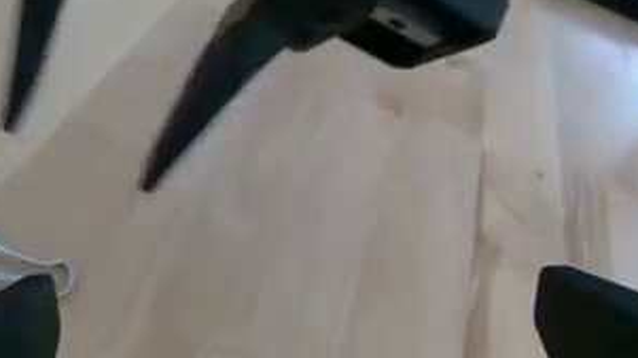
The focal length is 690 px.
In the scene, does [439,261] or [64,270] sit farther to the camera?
[439,261]

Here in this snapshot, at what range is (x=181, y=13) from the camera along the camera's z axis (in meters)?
0.38

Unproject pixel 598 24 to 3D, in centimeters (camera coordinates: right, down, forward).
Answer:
(22.2, -12.5, 58.3)

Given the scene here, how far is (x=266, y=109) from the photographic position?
13.41 inches

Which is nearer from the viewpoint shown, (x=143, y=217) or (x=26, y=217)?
(x=26, y=217)

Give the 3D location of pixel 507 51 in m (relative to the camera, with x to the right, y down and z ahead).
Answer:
(0.126, -0.087, 0.487)

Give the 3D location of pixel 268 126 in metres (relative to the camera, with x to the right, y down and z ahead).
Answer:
(-0.025, -0.026, 0.331)

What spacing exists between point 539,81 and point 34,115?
327 millimetres

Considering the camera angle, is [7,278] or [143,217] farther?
[143,217]

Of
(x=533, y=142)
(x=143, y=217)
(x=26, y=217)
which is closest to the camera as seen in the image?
(x=26, y=217)

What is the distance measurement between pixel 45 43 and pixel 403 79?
0.869 ft

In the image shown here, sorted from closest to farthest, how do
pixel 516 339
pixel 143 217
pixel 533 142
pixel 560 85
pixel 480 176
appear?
1. pixel 143 217
2. pixel 516 339
3. pixel 480 176
4. pixel 533 142
5. pixel 560 85

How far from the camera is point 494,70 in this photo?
0.46 m

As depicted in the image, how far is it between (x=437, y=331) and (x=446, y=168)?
0.11m

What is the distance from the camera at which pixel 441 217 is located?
1.079 feet

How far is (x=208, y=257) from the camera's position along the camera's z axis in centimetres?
26.0

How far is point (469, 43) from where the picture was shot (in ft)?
0.67

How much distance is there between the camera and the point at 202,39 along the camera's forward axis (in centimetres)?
36.6

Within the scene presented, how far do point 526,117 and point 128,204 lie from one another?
261 millimetres

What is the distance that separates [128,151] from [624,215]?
10.39 inches

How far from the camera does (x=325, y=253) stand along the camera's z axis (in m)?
0.28

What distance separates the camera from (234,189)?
292 mm

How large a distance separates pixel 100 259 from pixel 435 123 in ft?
0.69
